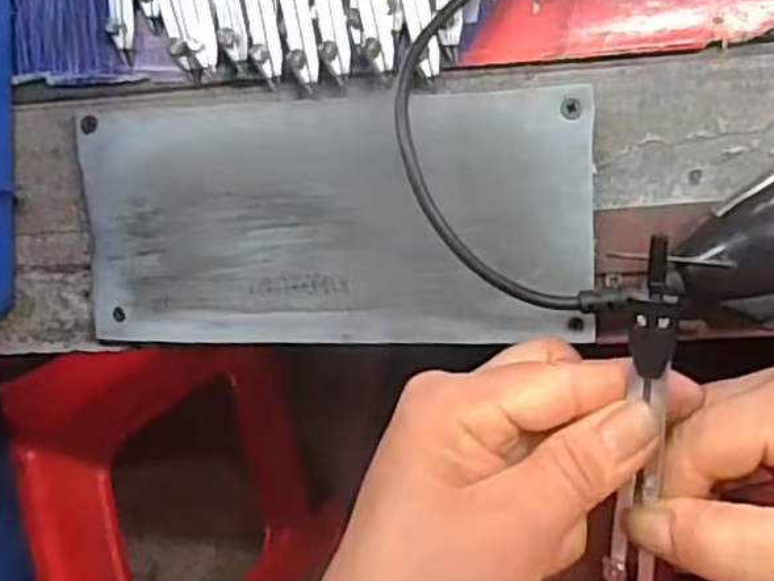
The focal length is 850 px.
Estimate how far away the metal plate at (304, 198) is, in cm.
32.7
